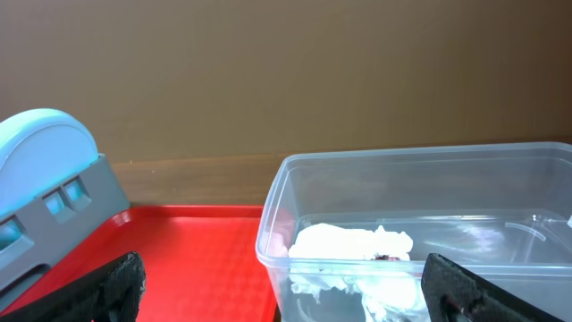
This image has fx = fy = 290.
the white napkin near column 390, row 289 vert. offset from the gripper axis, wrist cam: down by 10.0 centimetres
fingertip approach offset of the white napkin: 8.0 centimetres
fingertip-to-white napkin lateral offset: right by 7.7 centimetres
